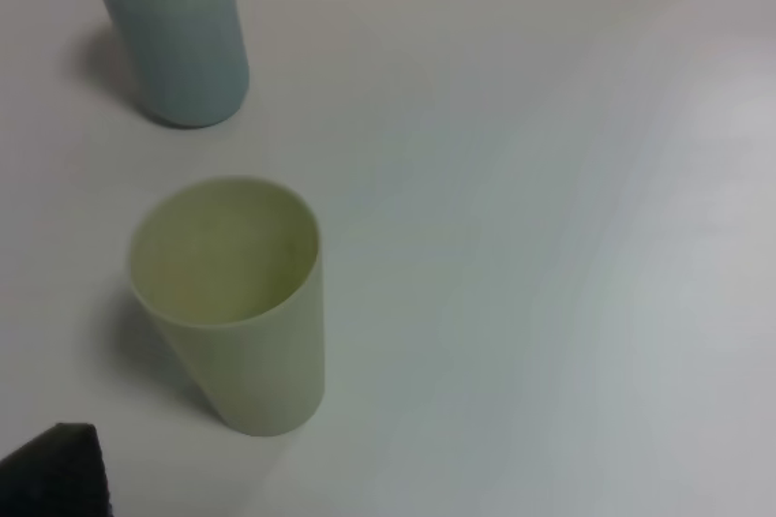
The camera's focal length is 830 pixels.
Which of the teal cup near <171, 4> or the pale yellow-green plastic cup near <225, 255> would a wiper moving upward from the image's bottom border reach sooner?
The pale yellow-green plastic cup
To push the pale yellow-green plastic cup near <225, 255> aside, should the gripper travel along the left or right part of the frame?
Left
